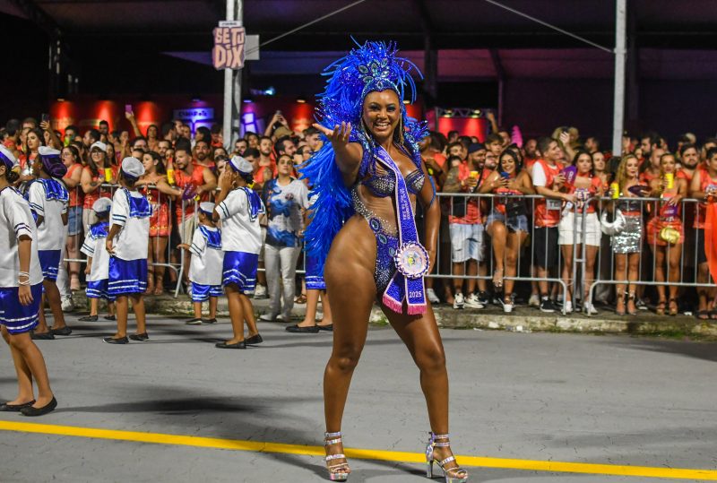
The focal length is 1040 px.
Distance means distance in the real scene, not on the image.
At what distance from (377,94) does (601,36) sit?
60.2 ft

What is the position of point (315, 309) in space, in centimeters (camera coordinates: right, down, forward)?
(-44, 70, 1064)

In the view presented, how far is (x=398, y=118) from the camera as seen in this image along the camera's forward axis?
5348mm

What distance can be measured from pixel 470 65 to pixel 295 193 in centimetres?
1927

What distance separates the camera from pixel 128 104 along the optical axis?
2300cm

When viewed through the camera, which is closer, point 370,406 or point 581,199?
point 370,406

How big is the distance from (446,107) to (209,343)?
2008 cm

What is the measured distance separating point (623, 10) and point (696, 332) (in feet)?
16.5

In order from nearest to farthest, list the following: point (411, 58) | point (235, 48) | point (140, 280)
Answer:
point (140, 280), point (235, 48), point (411, 58)

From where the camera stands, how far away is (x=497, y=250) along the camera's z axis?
11.4 meters

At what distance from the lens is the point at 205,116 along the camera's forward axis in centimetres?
2270

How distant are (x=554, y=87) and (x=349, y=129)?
2609 cm

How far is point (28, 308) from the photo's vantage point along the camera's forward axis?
6.53m

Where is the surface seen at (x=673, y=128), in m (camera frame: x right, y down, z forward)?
(8.97, -3.21, 29.58)

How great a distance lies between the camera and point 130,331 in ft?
33.9

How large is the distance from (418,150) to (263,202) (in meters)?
5.90

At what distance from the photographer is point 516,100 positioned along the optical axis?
30.4 m

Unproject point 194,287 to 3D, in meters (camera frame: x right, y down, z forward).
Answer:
(-1.73, 0.48, 10.93)

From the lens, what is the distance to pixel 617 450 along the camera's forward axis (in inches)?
230

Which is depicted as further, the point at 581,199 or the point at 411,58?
the point at 411,58

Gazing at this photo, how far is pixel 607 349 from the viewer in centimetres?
966

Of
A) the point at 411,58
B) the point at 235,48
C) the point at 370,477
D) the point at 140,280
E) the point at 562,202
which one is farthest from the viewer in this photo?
the point at 411,58
